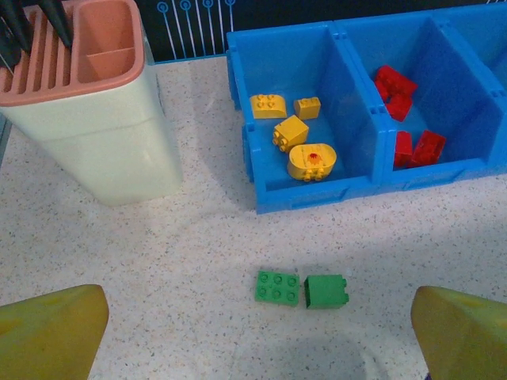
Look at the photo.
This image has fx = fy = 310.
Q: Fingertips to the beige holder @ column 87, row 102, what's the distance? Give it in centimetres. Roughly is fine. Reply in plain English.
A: That's about 24cm.
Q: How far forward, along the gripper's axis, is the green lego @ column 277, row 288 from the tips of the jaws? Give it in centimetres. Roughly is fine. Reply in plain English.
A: Around 19cm forward.
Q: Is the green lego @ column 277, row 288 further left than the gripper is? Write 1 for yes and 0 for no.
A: 0
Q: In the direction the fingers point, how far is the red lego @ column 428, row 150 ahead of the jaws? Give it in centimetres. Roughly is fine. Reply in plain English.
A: 35cm along the approach axis.
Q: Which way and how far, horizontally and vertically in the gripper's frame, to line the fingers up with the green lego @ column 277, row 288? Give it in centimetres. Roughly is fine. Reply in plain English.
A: Shift 2cm right and 18cm down.
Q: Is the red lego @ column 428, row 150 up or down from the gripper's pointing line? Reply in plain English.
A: The gripper should go down.
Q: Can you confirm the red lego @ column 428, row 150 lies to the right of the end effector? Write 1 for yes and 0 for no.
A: 1
